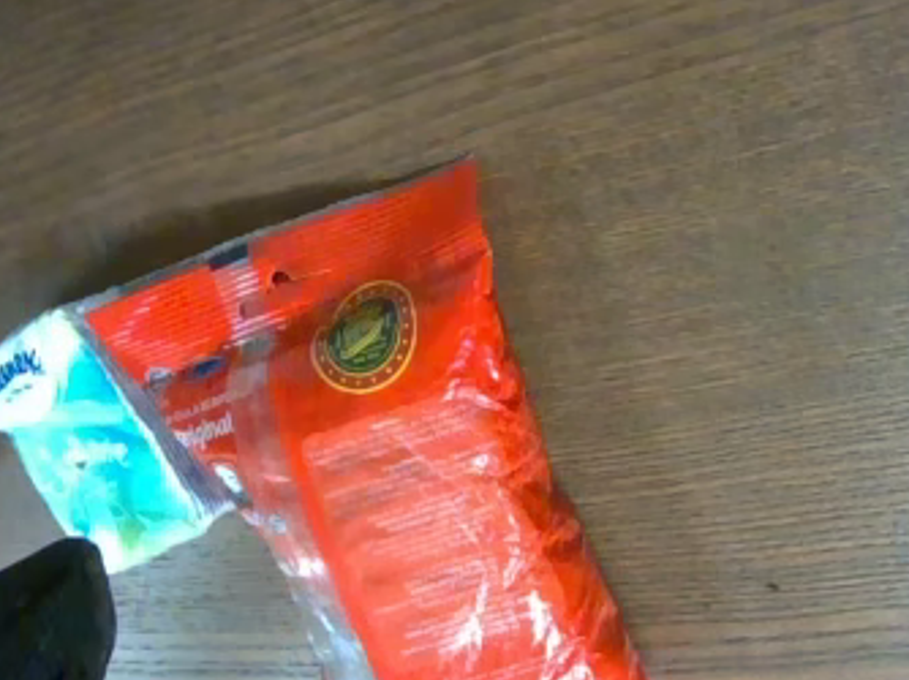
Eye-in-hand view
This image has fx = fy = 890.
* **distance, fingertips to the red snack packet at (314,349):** 13.3 cm
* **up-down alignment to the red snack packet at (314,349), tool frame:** down 3.7 cm
